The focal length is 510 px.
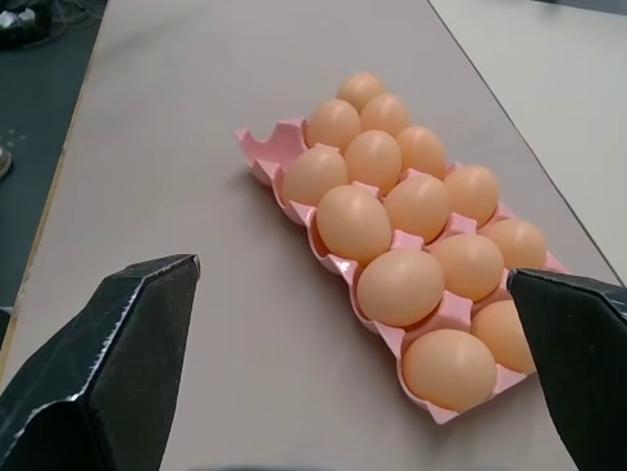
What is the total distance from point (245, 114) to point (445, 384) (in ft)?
0.89

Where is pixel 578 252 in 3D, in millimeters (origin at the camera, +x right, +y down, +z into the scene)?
(200, 12, 376)

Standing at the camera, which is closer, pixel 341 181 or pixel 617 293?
pixel 617 293

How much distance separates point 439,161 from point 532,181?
126 millimetres

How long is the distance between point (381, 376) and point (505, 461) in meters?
0.07

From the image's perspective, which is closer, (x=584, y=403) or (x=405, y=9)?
(x=584, y=403)

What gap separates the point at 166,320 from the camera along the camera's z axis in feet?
0.27

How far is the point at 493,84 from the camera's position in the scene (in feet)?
1.78

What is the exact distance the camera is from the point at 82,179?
32.6 cm

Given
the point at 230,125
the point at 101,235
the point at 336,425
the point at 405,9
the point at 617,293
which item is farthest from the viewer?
the point at 405,9

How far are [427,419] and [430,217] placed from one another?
11.6cm

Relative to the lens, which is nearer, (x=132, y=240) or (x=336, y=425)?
(x=336, y=425)

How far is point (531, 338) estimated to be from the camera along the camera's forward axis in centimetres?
9.4

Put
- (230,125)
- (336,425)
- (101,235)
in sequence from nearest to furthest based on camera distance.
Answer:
(336,425) → (101,235) → (230,125)

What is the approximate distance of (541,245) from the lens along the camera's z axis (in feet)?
0.98

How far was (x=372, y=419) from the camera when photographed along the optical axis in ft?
0.82

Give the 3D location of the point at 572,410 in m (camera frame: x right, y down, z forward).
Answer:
(0.041, 0.028, 0.079)

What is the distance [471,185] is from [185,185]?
18.9 cm

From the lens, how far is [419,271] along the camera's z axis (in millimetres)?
259

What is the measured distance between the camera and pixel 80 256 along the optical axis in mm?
285

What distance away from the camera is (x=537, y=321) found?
9.2cm

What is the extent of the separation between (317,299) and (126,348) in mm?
234

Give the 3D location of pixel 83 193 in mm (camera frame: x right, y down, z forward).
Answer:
(-143, -26, 318)
